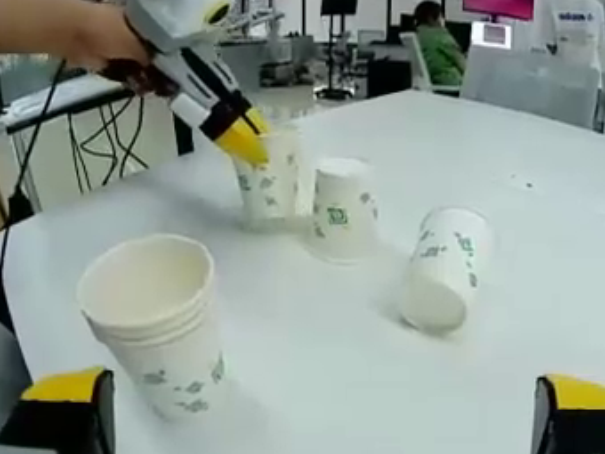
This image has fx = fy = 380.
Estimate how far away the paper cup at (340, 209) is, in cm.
34.4
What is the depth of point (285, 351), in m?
0.249
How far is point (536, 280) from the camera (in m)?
0.311
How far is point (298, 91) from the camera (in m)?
4.941
